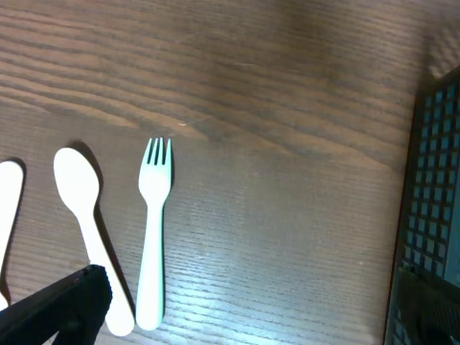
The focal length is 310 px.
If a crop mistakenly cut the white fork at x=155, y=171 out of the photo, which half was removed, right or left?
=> left
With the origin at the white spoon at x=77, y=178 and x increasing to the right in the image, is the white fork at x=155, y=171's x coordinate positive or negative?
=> positive
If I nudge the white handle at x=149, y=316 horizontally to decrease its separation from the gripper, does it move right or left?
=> right
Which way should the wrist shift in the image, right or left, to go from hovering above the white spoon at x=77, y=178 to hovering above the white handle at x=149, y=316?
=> right
